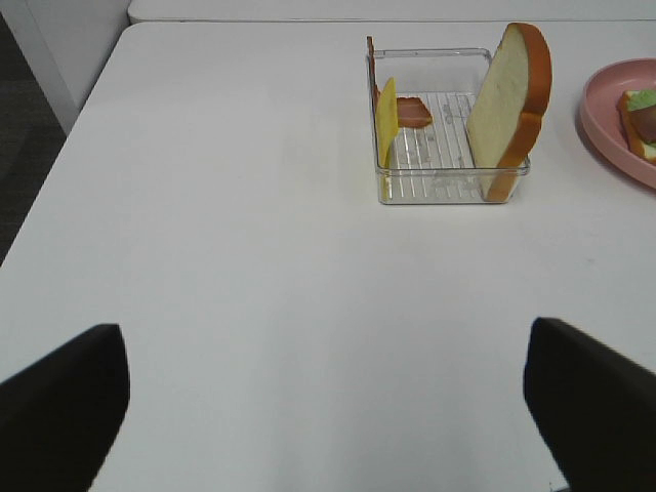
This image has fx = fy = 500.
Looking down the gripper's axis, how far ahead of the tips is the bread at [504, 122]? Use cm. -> 33.6 cm.
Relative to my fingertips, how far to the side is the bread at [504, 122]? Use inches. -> Right 6.2 in.
